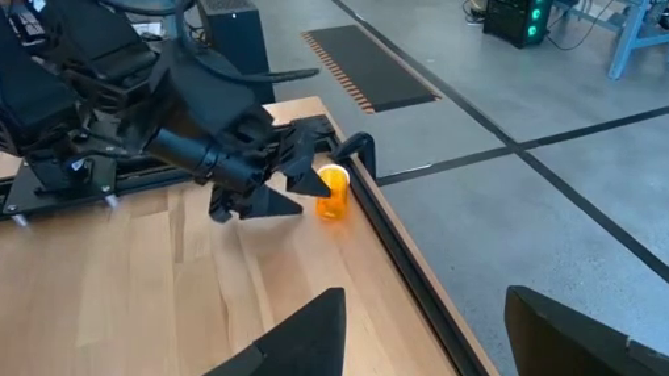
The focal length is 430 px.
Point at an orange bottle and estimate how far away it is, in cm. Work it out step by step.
Position in the image: (331, 205)
Opposite edges: (332, 219), (334, 165)
Size in the image = sqrt((334 - 332)**2 + (219 - 165)**2) = 54 px
True size ~ 7.2 cm
Depth = focal length * true size / size in the image = 430 * 7.2 / 54 = 57.3 cm
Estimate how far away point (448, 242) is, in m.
1.66
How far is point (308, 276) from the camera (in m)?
0.49
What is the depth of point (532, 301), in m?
0.09
